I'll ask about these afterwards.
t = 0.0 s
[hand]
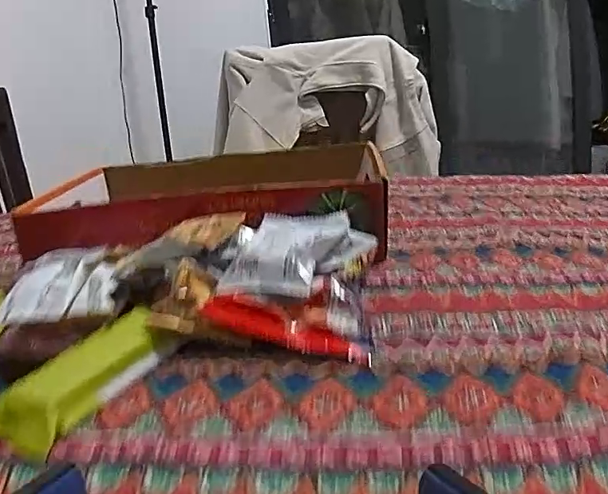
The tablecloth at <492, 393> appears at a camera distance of 27.7 cm.
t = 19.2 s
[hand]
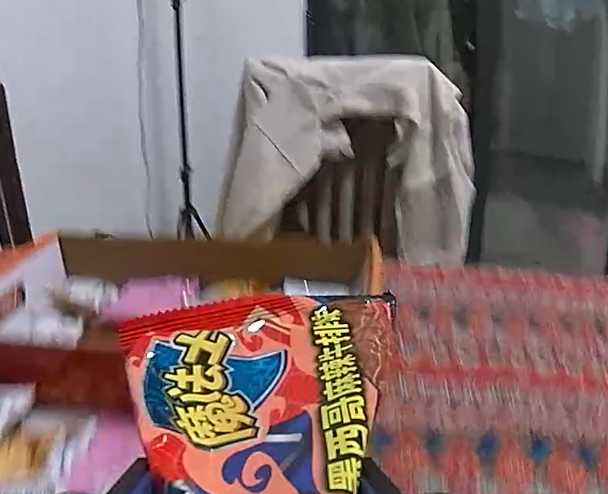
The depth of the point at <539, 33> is 196.6 cm.
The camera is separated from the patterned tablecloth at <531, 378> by 43.1 cm.
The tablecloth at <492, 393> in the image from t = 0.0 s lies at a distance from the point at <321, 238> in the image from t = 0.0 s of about 15.1 cm.
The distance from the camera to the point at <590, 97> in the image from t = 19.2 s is 197.2 cm.
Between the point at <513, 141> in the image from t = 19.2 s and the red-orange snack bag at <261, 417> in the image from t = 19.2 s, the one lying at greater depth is the point at <513, 141> in the image from t = 19.2 s.
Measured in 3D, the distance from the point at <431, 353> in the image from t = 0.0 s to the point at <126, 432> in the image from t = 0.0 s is 16.8 cm.
